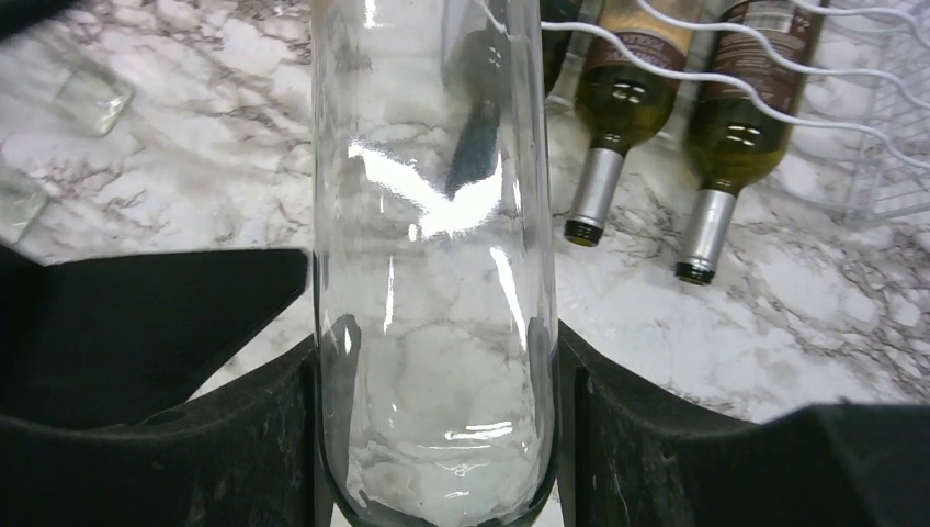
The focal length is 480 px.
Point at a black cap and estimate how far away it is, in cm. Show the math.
Location: (699, 277)
Endpoints: (676, 269), (712, 281)
Apparent span = sqrt((712 - 676)^2 + (281 - 269)^2) = 38 px
True span ≈ 2.6 cm
Distance from the camera = focal length * true span / apparent span = 480 * 2.6 / 38 = 32.8 cm
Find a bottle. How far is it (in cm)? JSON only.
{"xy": [734, 137], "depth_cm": 34.7}
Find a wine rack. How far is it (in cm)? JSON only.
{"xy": [853, 169], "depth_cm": 41.8}
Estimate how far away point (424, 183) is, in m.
0.12
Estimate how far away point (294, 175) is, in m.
0.39
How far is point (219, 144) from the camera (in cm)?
38.6
